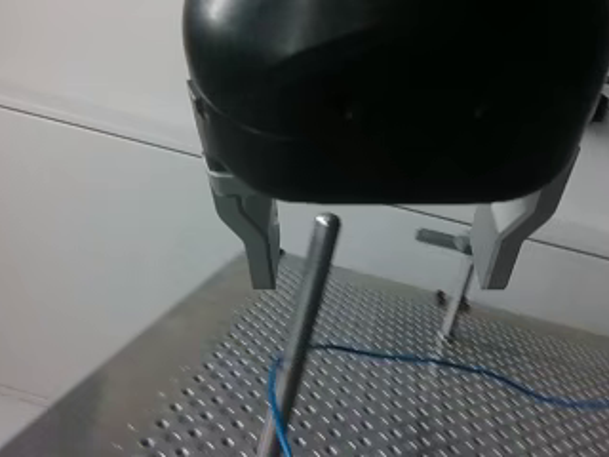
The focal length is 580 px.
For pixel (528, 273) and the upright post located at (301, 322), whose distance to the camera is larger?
pixel (528, 273)

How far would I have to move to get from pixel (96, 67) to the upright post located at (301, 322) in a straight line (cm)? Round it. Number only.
137

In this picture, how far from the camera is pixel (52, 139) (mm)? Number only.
1270

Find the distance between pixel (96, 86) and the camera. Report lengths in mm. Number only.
1467

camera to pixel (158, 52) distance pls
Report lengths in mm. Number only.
1418

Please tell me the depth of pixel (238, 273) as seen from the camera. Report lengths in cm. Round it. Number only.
63

